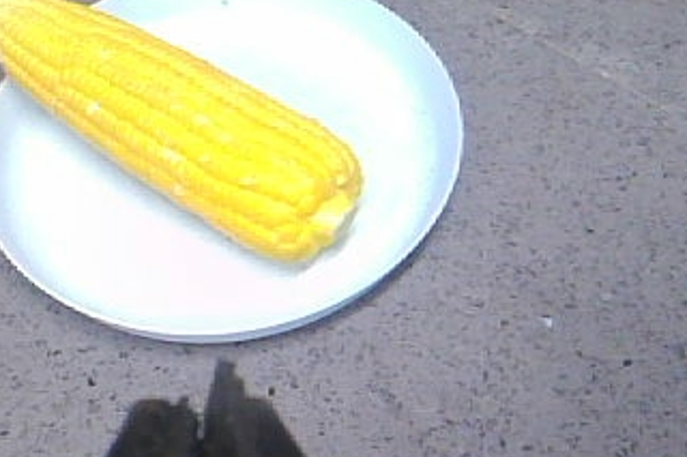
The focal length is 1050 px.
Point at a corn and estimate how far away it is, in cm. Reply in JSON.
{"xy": [226, 151], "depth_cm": 35.9}
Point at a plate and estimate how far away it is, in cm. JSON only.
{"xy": [86, 232], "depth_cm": 39.3}
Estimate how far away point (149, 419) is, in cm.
11.4
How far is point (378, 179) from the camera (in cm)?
39.5
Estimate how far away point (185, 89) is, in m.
0.374
